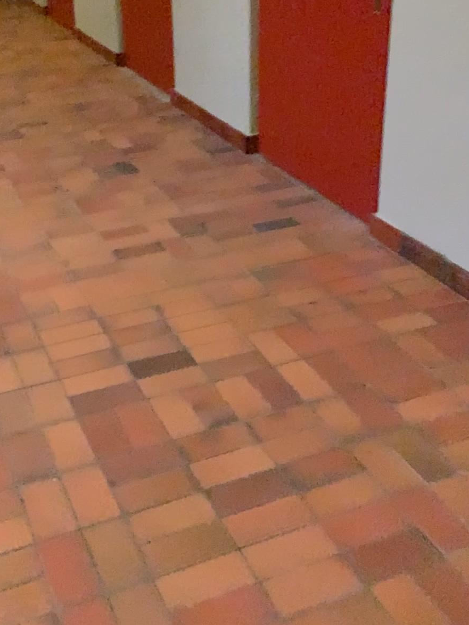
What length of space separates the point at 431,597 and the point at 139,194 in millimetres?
2434

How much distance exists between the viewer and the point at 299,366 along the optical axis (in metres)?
2.57

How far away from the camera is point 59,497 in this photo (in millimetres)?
2064

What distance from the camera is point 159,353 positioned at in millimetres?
2637

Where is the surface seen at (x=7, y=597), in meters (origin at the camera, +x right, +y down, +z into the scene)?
(-0.47, 0.58, 1.80)

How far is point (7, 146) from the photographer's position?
14.5 ft

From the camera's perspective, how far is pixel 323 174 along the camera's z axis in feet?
12.3

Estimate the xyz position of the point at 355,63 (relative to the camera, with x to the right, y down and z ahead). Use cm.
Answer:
(48, -99, 331)

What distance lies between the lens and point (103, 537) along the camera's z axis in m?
1.95

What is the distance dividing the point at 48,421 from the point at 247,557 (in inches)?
28.3

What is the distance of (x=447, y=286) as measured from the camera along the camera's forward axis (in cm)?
297

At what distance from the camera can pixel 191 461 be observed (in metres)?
2.18

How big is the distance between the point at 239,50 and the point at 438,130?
1.62 meters

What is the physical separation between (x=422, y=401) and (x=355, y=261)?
0.89 metres

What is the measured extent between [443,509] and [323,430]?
393 mm

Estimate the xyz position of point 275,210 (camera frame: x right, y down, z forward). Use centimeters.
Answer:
(18, -44, 363)

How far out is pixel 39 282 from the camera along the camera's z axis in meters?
3.05
